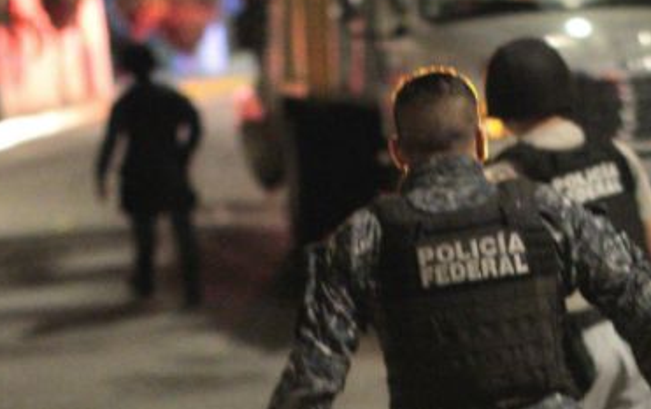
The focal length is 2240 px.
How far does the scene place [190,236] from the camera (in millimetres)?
14659

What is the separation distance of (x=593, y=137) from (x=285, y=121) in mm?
11624

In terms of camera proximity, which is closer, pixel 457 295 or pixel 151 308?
pixel 457 295

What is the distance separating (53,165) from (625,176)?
24.0 meters

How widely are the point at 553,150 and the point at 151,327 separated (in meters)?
8.31

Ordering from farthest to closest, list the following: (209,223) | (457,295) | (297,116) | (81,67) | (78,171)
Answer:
1. (81,67)
2. (78,171)
3. (209,223)
4. (297,116)
5. (457,295)

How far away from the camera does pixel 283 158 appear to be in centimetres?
1946

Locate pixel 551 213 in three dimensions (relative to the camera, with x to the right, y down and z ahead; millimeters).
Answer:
(450, 17, 4448)

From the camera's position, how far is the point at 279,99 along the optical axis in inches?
738

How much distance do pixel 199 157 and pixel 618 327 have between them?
25400mm

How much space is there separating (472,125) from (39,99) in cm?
4122

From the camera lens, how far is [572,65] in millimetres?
13115

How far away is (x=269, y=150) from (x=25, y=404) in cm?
1003

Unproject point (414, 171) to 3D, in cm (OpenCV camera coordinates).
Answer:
(18, -7, 450)

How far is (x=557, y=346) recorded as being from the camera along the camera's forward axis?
446cm

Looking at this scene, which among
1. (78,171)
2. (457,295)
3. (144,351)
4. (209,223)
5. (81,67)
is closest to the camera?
(457,295)

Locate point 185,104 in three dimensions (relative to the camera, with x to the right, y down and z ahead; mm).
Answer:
(-898, -640, 14510)

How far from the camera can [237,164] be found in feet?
93.8

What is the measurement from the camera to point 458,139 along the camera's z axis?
4.48m

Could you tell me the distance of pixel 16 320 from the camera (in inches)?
583

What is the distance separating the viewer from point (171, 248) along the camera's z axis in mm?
19158

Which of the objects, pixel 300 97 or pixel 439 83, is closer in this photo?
pixel 439 83
